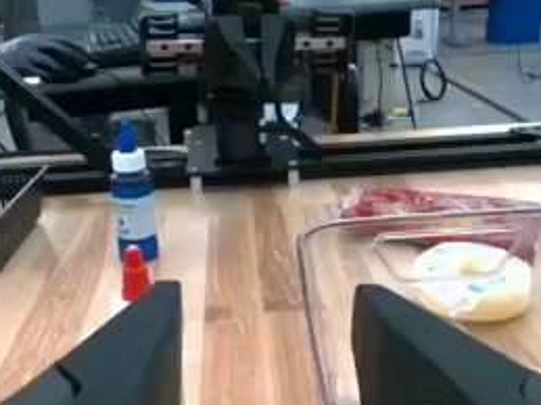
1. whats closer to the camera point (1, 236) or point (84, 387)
point (84, 387)
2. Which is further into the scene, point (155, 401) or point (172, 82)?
point (172, 82)
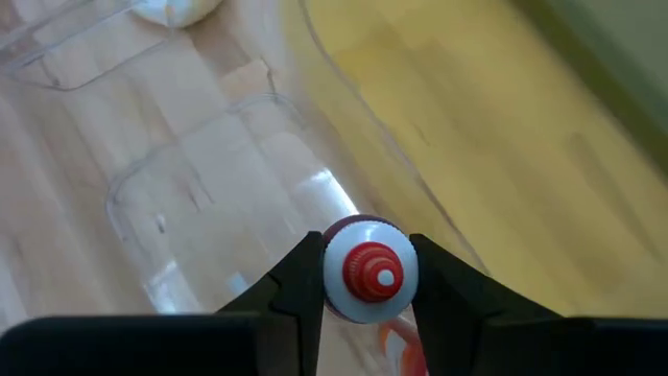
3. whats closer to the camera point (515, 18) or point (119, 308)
point (119, 308)
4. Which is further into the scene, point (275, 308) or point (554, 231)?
point (554, 231)
